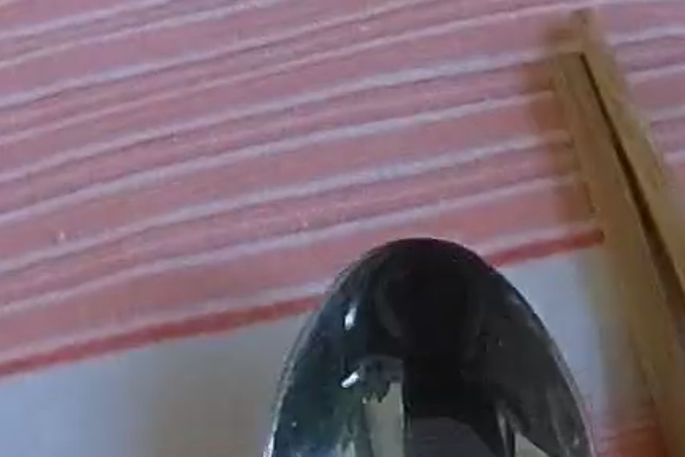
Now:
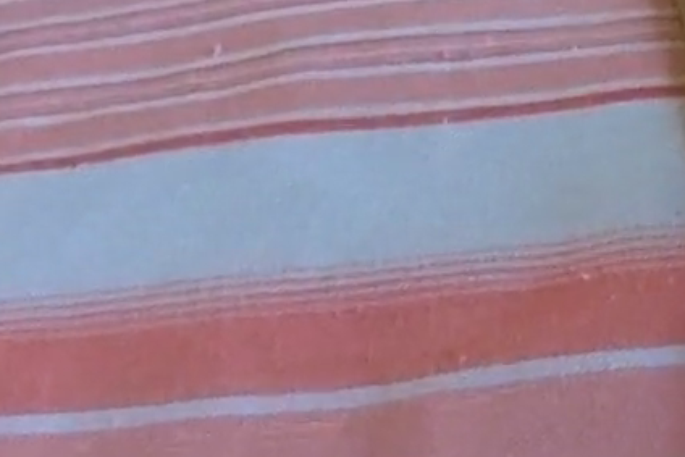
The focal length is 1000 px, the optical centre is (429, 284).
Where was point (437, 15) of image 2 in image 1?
[293, 170]
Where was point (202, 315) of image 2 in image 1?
out of view
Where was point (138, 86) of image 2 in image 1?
out of view
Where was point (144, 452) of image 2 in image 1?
out of view
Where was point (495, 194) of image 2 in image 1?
hidden
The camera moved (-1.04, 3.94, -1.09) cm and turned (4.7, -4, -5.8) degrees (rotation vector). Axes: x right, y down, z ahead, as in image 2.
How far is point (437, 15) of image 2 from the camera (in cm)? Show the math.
Same point in image 1: (293, 170)
Lens distortion: too large to triangulate
Depth by eye ≈ 16.6 cm
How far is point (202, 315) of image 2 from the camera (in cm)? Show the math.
Same point in image 1: out of view, so can't triangulate
Depth by eye ≈ 13.4 cm
